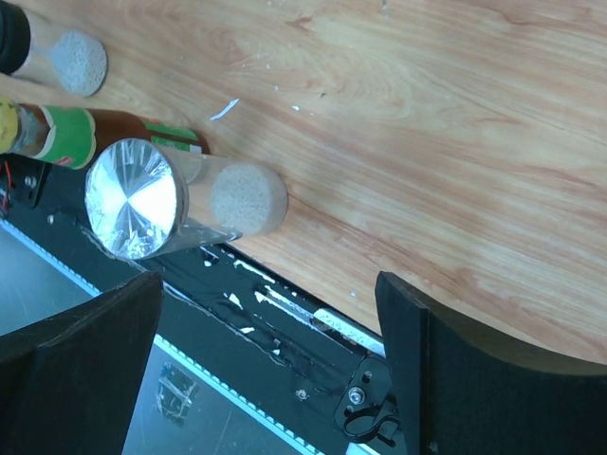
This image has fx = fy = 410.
So how far away from us is the spot at pixel (x=496, y=263) in this picture?
A: 29.8 centimeters
B: 46.0 centimeters
C: 109.4 centimeters
D: 70.9 centimeters
A
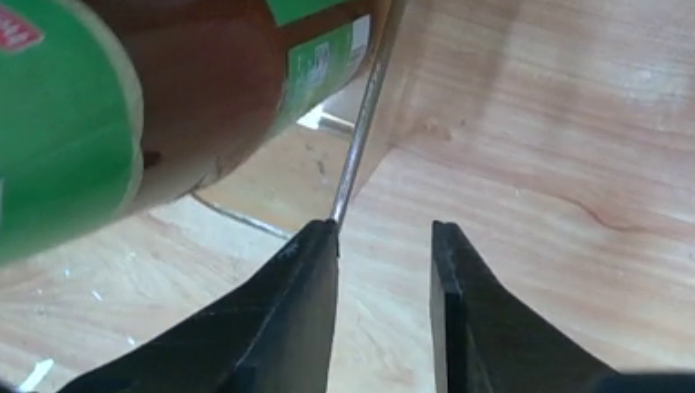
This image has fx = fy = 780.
So how far away from us is the spot at pixel (x=204, y=222) in this picture?
A: 28.0 centimeters
B: 298.0 centimeters
C: 61.6 centimeters
D: 135.5 centimeters
A
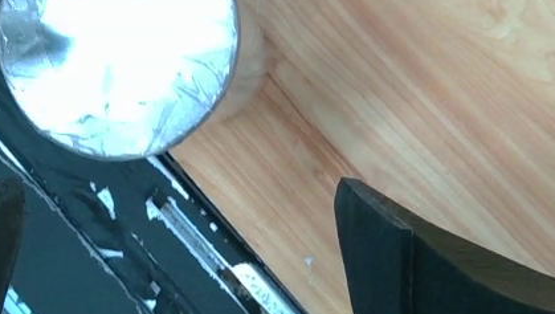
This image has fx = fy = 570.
So how far away from us is the spot at pixel (x=110, y=147) in this picture?
A: 15.0 centimeters
B: 24.7 centimeters
C: 67.0 centimeters
D: 40.7 centimeters
A
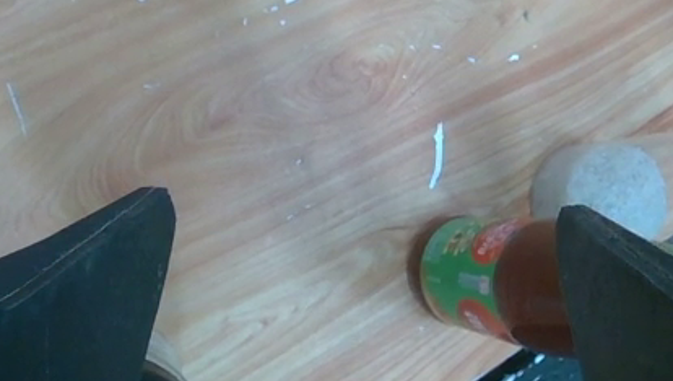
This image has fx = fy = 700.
So how far away from us is the spot at pixel (x=597, y=308) in this picture?
A: 4.4 centimeters
B: 7.3 centimeters
C: 12.1 centimeters
C
